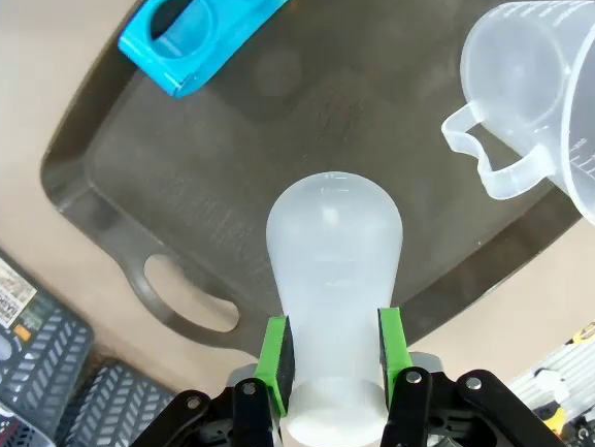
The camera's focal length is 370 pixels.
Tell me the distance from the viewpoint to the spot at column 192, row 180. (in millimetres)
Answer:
237 millimetres
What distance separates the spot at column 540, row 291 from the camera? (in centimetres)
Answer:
28.2 centimetres
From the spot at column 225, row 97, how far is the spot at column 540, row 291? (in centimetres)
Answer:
30.0 centimetres
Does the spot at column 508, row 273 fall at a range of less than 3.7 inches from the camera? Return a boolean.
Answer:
False
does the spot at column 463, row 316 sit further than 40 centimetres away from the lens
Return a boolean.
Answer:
False
